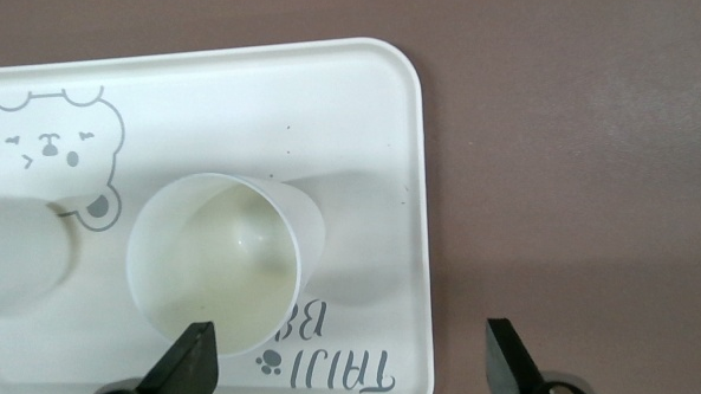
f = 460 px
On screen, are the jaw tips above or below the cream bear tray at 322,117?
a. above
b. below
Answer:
b
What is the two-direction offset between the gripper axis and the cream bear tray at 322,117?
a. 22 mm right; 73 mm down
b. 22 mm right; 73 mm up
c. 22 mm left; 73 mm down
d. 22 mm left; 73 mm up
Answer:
d
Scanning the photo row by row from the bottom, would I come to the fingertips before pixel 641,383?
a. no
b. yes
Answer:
a
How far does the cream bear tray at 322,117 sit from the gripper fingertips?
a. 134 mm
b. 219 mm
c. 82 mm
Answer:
a
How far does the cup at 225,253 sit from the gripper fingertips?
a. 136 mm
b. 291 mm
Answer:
a
